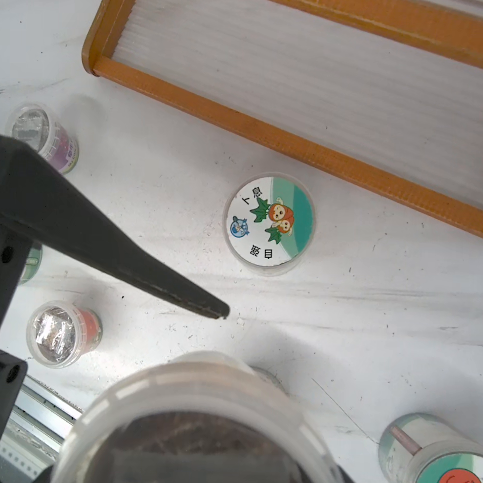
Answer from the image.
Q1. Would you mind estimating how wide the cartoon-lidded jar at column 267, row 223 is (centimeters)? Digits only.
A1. 7.7

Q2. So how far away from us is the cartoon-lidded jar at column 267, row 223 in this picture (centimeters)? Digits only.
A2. 30.6

